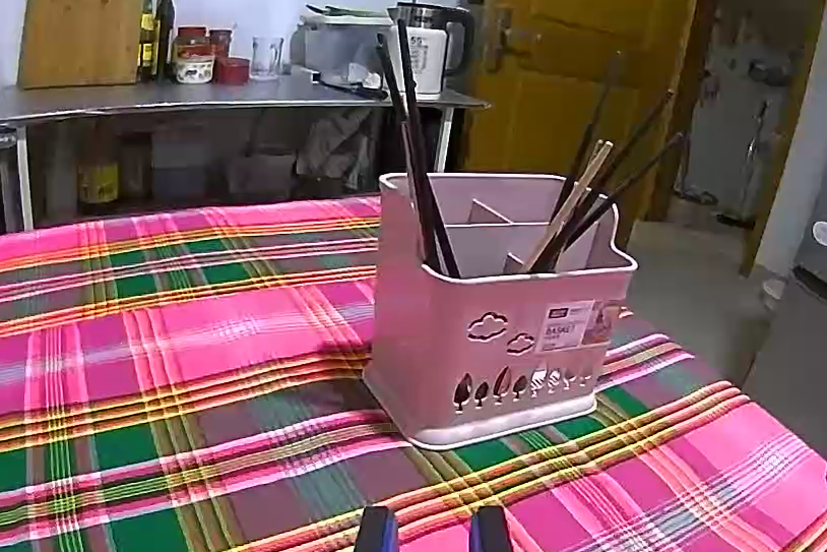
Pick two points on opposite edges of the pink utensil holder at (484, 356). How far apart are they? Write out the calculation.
Real span: about 18.0 cm
Edges: (490, 438), (512, 175)
Span in the image = sqrt((512 - 490)^2 + (438 - 175)^2) = 264 px
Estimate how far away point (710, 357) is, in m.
2.12
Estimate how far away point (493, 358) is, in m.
0.36
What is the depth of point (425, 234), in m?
0.33
